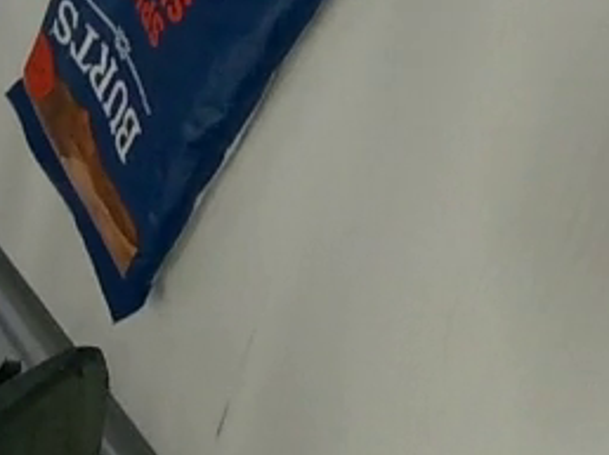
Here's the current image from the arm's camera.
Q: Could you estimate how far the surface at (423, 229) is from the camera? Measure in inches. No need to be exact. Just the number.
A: 11
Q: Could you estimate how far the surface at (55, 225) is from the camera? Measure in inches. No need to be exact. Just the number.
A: 18
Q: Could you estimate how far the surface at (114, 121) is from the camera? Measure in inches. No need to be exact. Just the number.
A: 14
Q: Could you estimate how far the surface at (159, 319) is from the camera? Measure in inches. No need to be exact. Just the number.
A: 15
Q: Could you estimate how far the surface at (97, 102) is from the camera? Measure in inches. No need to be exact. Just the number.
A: 15
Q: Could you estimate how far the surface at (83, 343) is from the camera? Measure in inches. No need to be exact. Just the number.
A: 17
